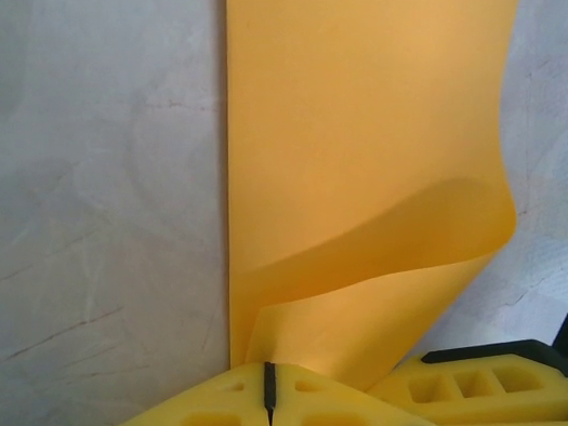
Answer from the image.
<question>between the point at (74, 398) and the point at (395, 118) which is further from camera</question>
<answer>point at (395, 118)</answer>
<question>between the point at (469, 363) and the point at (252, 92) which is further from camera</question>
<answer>point at (469, 363)</answer>
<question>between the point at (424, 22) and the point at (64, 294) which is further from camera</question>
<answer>point at (424, 22)</answer>
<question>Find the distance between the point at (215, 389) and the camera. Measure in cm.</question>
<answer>7.5</answer>
